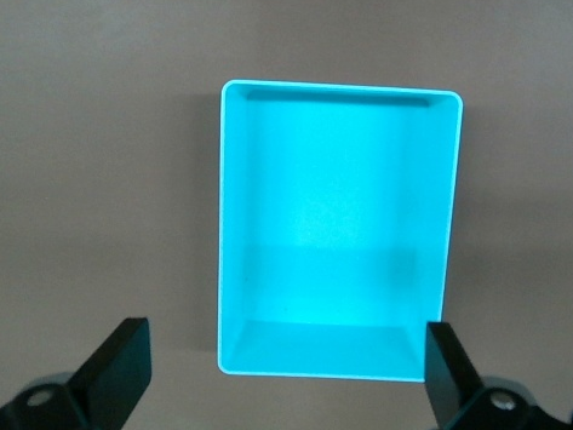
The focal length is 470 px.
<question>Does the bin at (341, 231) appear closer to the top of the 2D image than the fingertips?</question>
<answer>Yes.</answer>
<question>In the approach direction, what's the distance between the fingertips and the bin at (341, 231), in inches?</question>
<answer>Roughly 15.0 in.</answer>
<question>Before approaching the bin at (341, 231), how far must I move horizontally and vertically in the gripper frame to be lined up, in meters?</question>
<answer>Right by 0.036 m, then down by 0.068 m.</answer>
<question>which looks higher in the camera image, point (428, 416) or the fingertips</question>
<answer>The fingertips.</answer>
